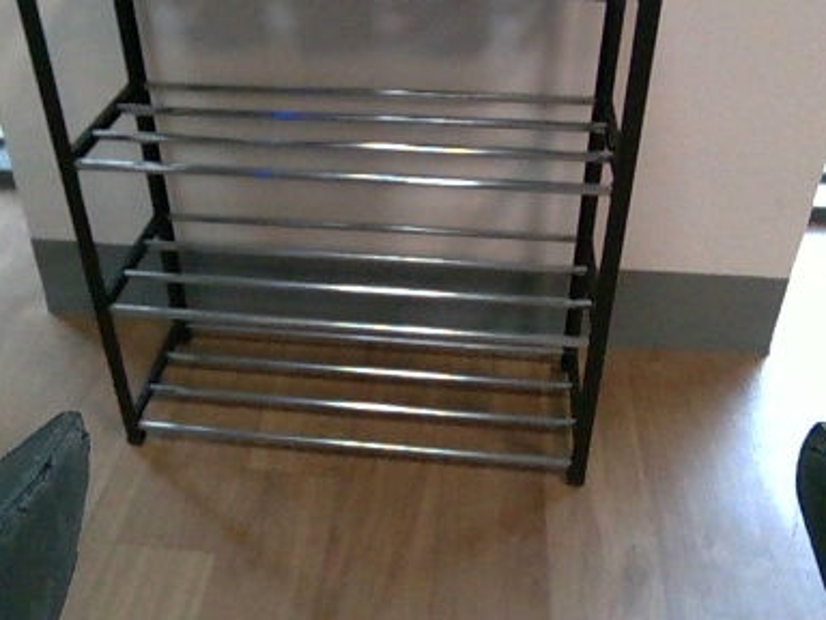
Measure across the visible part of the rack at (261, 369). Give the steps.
Real size ≈ 53.0 cm
Edge pixels: (61, 172), (633, 172)
Size in pixels = 633 − 61 = 572 px
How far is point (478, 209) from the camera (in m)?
1.033
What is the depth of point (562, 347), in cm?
102.4
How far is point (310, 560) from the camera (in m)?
0.829
